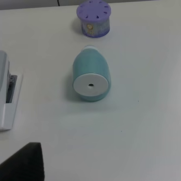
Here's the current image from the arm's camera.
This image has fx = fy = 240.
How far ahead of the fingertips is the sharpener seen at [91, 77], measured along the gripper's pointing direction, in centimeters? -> 27.7 cm in the pointing direction.
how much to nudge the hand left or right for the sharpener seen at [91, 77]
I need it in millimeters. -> For the sharpener seen at [91, 77]: 47 mm to the left.
